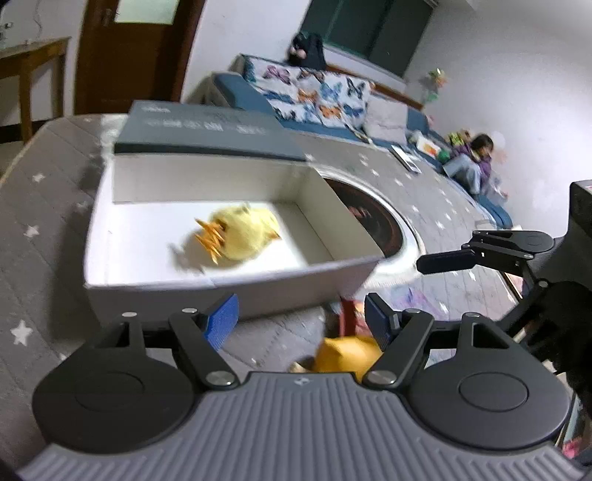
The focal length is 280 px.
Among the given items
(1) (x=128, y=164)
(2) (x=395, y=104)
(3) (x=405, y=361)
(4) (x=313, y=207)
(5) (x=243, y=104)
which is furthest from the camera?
(2) (x=395, y=104)

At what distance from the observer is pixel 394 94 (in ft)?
9.556

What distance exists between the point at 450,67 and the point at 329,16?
1.608 m

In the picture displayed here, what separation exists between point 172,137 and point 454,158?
8.471 feet

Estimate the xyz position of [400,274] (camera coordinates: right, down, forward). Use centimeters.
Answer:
(14.3, 6.2, 38.1)

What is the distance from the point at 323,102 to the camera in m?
2.005

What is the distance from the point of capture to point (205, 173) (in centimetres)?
32.4

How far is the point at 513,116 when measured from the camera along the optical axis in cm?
209.8

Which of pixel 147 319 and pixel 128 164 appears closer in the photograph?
pixel 147 319

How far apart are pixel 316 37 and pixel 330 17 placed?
99.6 centimetres

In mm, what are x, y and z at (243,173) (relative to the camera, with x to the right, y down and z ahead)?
(-76, -75, 349)

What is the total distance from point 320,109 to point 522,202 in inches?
87.13

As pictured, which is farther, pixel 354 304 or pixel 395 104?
pixel 395 104

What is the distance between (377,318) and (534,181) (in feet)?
9.964

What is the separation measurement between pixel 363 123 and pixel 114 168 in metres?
2.402

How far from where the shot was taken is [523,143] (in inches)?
80.89

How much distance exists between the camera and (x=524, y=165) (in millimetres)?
2095

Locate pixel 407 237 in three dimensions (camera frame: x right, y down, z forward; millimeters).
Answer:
(193, 11, 478)

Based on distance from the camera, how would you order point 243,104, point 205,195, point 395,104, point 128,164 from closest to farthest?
1. point 128,164
2. point 205,195
3. point 243,104
4. point 395,104

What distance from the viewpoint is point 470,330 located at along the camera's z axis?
73 millimetres

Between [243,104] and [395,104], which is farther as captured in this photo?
[395,104]

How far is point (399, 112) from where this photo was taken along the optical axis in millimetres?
2475

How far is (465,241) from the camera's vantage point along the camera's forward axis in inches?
22.11
